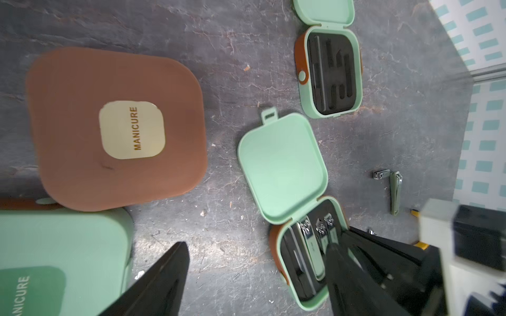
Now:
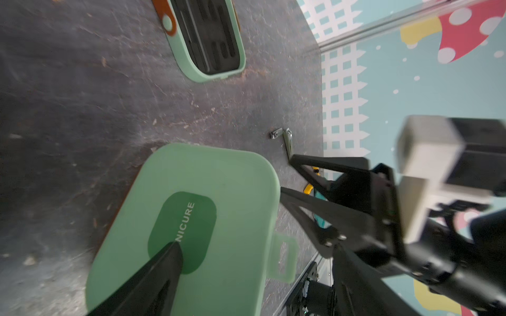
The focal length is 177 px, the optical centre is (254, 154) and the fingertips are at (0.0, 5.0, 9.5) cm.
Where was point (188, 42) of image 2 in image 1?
[313, 87]
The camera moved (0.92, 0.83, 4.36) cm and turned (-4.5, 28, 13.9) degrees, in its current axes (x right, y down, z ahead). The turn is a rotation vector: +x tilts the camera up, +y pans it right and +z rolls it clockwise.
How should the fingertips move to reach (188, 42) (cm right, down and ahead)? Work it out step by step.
Same point in image 1: (313, 87)
Lens distortion: small
With the camera's turn undone = (313, 87) rotated by (4.5, -28, -13.9) degrees = (206, 70)
Parallax in y = 70 - 42 = 28 px
Pixels from centre = 70 - 154 = -84 px
Depth = (focal length * move down - pixels from centre * move ahead) / parallax = (177 * 0.83 - (-84) * 4.36) / 28 = (146.91 - (-366.24)) / 28 = 513.15 / 28 = 18.3 cm
Right of the camera ≈ -6.8 cm
Down from the camera ≈ -10.9 cm
From the fingertips = (right, down, depth) - fingertips = (-6.8, -10.9, 18.3) - (0.0, 5.0, 9.5) = (-6.8, -15.9, 8.8) cm
Is that point where the fingertips would close? no
